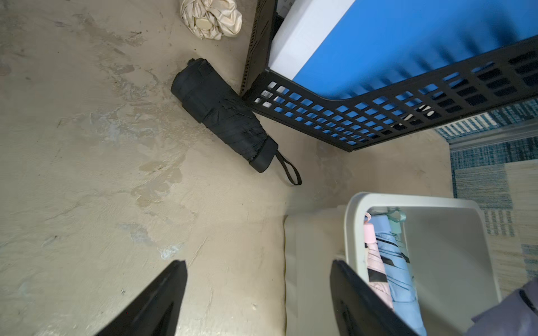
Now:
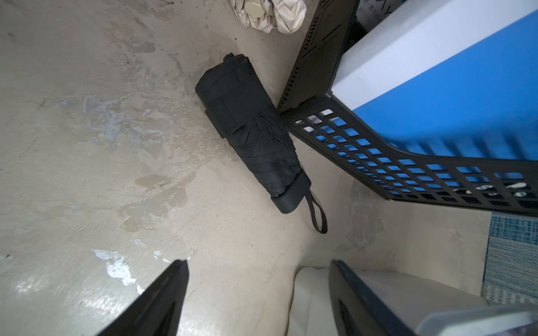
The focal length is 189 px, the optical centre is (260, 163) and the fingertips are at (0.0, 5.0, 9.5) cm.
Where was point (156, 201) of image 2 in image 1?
[158, 181]
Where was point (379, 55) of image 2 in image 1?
[292, 34]
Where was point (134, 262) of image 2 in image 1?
[151, 229]
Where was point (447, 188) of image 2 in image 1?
[379, 122]
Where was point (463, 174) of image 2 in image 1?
[380, 105]
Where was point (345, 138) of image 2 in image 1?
[294, 103]
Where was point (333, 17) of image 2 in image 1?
[264, 17]
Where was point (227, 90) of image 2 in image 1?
[194, 84]
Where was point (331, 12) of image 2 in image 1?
[263, 14]
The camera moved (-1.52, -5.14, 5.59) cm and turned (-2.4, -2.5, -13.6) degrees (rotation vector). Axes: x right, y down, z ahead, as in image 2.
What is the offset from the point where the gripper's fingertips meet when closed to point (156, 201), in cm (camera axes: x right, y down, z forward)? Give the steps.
In image 1: (158, 181)
Lens distortion: small
With the camera's turn undone = (158, 181) rotated by (2.4, 2.5, 13.6) degrees = (168, 150)
Shift in y = 150 − 201 = -51 px
Pixels from centre = 150 − 163 = -13 px
Depth = (focal length × move down − pixels from centre × move ahead) ÷ shift = (189 × (-5.14) − (-13) × 5.59) ÷ (-51) = (-971.46 − (-72.67)) ÷ (-51) = -898.79 ÷ (-51) = 17.6 cm
Right of the camera ≈ -9.7 cm
Down from the camera ≈ 3.3 cm
From the fingertips = (right, down, depth) − fingertips = (-9.7, 3.3, 17.6) − (0.0, 5.0, 9.5) = (-9.7, -1.7, 8.1) cm
If I closed now, would that point be between the fingertips? no
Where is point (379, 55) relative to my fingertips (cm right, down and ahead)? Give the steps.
In image 1: (292, 34)
Lens distortion: small
With the camera's turn undone = (292, 34) rotated by (2.4, 2.5, 13.6) degrees = (333, 33)
Shift in x = 333 − 379 = -46 px
Pixels from centre = 333 − 260 = 73 px
Depth = (focal length × move right − pixels from centre × move ahead) ÷ shift = (189 × (-1.52) − 73 × 5.59) ÷ (-46) = (-287.28 − 408.07) ÷ (-46) = -695.35 ÷ (-46) = 15.1 cm
Right of the camera ≈ 9.6 cm
Down from the camera ≈ -8.1 cm
From the fingertips = (right, down, depth) − fingertips = (9.6, -8.1, 15.1) − (0.0, 5.0, 9.5) = (9.6, -13.1, 5.6) cm
If I closed now, would that point be between the fingertips? no
